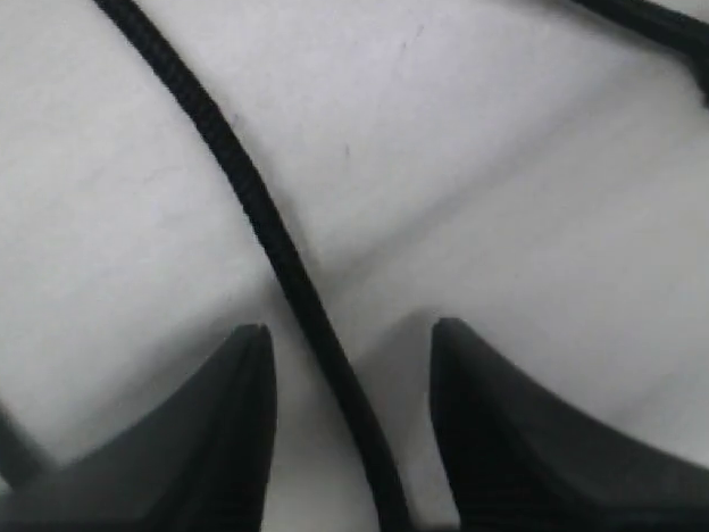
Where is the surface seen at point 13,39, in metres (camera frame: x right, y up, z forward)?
(-0.067, 0.045, 0.109)

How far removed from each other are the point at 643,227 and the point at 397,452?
7.4 cm

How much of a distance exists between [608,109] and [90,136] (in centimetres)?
10.7

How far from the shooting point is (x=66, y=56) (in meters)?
0.110

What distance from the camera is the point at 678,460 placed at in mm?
66

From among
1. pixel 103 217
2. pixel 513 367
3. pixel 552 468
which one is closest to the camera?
pixel 552 468

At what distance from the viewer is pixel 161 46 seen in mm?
108

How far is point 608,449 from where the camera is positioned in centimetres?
6.9

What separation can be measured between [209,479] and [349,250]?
0.197 feet

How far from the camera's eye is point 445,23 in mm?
112

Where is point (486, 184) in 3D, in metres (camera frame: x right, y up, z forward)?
(0.028, 0.017, 0.119)

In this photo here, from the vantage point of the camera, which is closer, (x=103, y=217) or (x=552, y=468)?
(x=552, y=468)

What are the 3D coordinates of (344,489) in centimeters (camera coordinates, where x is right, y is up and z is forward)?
(-0.2, -5.1, 13.2)

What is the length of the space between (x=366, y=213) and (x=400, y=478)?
0.062 metres

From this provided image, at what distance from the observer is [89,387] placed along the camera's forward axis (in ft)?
0.406

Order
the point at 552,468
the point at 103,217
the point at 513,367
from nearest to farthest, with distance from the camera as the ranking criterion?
the point at 552,468
the point at 513,367
the point at 103,217

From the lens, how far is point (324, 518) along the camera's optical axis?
0.437 feet

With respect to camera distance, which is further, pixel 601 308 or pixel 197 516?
pixel 601 308

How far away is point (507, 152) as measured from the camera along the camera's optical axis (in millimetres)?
118

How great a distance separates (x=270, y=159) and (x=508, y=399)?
6.6cm

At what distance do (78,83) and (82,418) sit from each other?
0.072 metres

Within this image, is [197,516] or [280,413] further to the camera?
[280,413]

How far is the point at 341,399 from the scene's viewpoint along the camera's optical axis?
4.95 inches
